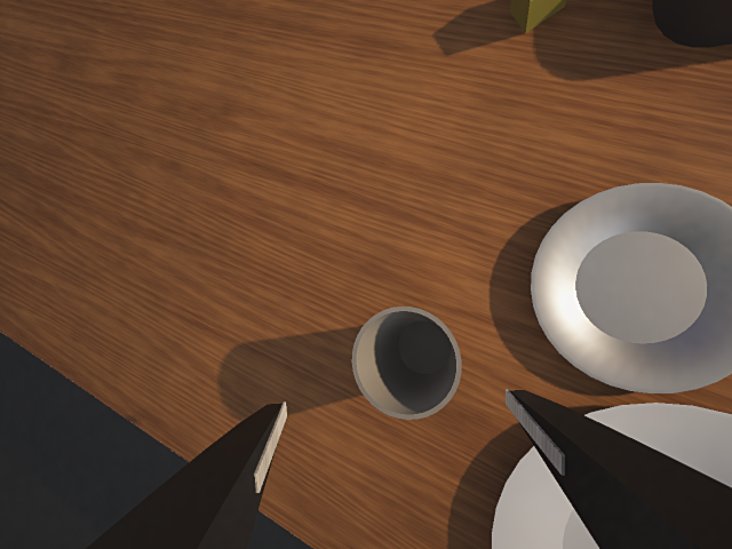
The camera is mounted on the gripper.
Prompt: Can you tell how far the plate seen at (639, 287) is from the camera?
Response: around 263 millimetres

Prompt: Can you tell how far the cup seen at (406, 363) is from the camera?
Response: around 311 millimetres

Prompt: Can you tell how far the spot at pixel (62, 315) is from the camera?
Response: around 443 millimetres

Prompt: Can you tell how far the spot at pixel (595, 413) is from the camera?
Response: around 255 millimetres

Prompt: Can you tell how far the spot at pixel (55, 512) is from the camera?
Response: around 1637 millimetres

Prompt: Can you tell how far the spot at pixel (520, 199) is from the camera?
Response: around 295 millimetres

